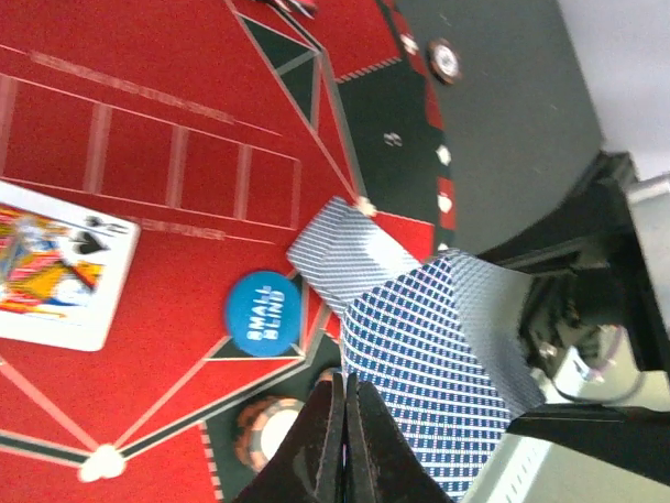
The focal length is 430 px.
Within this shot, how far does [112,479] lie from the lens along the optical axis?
196 millimetres

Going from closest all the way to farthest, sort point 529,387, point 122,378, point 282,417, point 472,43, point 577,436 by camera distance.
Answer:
1. point 577,436
2. point 529,387
3. point 122,378
4. point 282,417
5. point 472,43

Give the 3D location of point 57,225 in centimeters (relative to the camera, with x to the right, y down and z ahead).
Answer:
(-12.2, -1.2, 19.1)

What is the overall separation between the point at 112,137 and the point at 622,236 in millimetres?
225

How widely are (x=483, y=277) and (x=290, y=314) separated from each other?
0.127 metres

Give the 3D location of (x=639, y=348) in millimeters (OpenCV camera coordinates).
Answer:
(125, 40, 173)

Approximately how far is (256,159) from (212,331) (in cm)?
10.2

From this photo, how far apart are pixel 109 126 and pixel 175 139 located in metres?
0.031

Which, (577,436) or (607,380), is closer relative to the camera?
(577,436)

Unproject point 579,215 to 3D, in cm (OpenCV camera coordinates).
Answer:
(9.2, -1.4, 16.0)

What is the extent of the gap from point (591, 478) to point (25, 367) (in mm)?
534

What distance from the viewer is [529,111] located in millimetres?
463

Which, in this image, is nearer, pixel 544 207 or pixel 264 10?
pixel 264 10

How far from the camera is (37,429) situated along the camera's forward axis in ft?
0.596

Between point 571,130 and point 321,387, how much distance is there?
555mm

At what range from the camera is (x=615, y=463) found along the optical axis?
0.461ft

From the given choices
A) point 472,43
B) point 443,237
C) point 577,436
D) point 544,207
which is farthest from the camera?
point 544,207

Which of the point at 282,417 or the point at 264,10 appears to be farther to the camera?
the point at 264,10

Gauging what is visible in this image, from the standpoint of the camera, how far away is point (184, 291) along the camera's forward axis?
8.80 inches

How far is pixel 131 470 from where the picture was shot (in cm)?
20.1

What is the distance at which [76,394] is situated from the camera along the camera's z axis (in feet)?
0.626

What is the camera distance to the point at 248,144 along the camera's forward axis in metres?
0.254

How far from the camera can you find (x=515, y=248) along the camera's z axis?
175 millimetres
